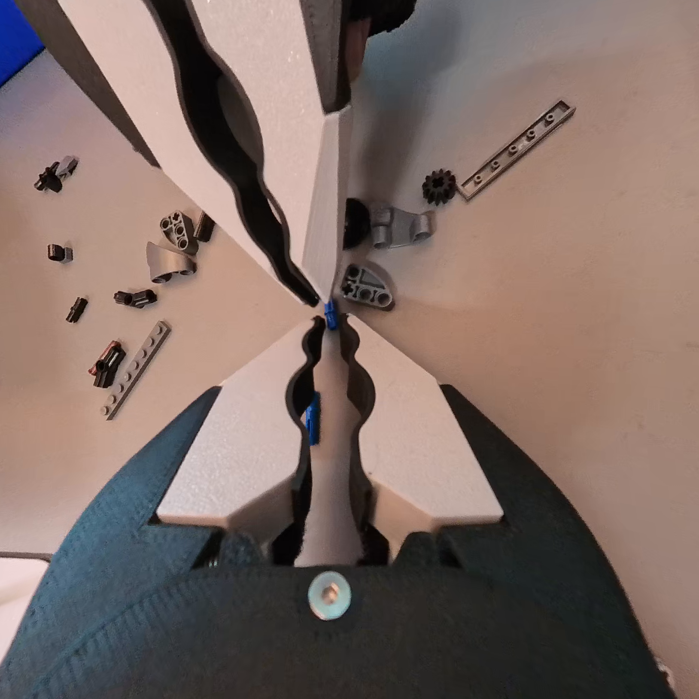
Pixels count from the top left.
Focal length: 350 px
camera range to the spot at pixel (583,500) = 0.124m
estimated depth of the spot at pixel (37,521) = 0.197m
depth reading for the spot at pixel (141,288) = 0.193m
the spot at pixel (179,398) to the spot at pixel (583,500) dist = 0.182m
